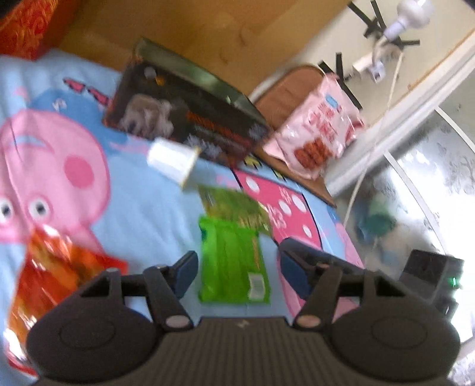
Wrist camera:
Which object, the dark box at (184,118) or the cartoon bedspread at (142,207), has more distance to the camera?
A. the dark box B. the cartoon bedspread
A

Which object, the pink bag at (314,130) or the green packet at (233,261), has more distance to the camera?
A. the green packet B. the pink bag
B

Which object, the orange bag at (59,267) or the white cup at (172,161), has more distance to the camera?
A. the white cup B. the orange bag
A

Could you tell me the width of the white cup at (172,161)?
A. 0.051 metres B. 0.014 metres C. 0.021 metres D. 0.033 metres
D

